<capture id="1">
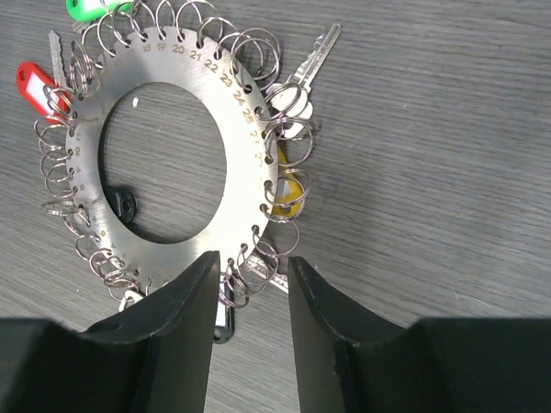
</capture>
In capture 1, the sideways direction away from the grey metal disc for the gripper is right.
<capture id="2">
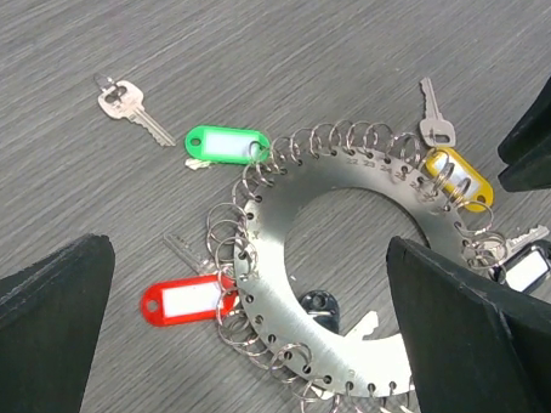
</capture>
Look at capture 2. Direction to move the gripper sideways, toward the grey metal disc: right.
